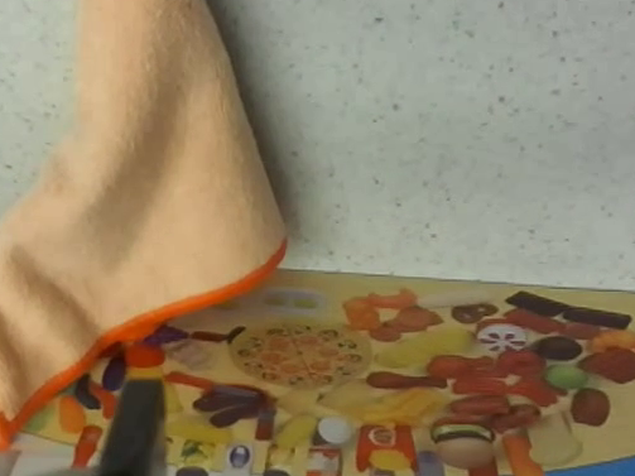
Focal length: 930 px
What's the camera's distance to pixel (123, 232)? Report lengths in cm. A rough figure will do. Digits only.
32

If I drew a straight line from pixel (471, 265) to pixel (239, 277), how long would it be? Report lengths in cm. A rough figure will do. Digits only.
10

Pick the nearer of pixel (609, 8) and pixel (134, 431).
pixel (134, 431)

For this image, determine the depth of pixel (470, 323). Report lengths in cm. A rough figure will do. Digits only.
36

